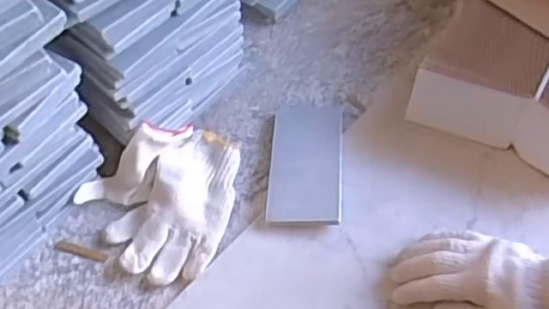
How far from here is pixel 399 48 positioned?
752 millimetres

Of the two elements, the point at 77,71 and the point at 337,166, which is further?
the point at 337,166

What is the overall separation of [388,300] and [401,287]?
0.017 metres

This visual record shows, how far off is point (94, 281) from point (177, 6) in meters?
0.279

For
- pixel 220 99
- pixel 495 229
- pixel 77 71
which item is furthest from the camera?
pixel 220 99

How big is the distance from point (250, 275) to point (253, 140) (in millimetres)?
165

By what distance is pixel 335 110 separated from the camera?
2.338 feet

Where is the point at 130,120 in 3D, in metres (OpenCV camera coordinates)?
(-0.139, -0.033, 0.615)

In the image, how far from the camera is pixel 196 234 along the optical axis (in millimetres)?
634

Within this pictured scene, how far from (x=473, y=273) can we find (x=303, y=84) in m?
0.301

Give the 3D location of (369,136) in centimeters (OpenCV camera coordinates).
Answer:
(10.6, -2.1, 69.3)

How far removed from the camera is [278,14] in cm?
78.4

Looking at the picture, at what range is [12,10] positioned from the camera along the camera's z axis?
0.430 m

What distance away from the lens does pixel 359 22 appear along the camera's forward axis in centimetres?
78.1

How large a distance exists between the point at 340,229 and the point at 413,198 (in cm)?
8.7

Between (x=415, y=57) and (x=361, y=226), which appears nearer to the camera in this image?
(x=361, y=226)

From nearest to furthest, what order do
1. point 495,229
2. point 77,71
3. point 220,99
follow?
1. point 77,71
2. point 495,229
3. point 220,99

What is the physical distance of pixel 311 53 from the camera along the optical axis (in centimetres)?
75.8

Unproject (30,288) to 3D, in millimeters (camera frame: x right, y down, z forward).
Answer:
(-239, 132, 625)

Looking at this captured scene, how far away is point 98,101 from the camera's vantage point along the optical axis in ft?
2.077

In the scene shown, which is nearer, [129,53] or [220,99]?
[129,53]

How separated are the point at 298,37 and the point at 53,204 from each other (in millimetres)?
349

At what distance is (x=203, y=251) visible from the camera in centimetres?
62.6
